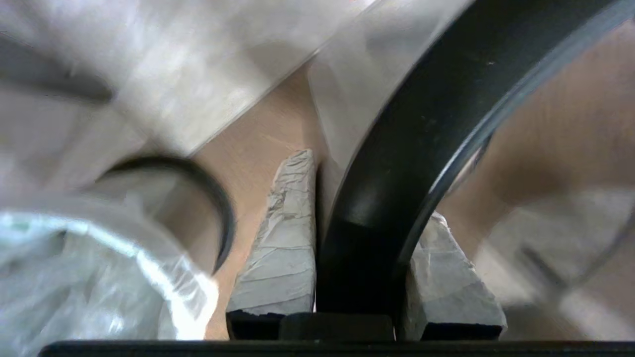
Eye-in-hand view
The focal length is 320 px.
- camera range gap the spot at (47,120) over the spot at (188,287): 21.2 cm
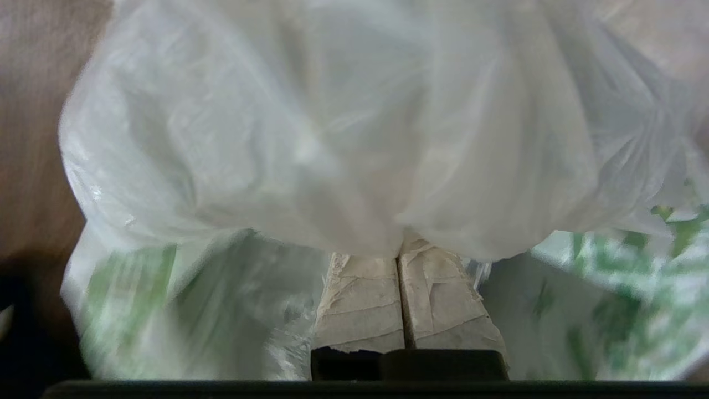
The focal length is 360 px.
- camera range gap the spot at (11,230) over the spot at (630,26): 7.5 cm
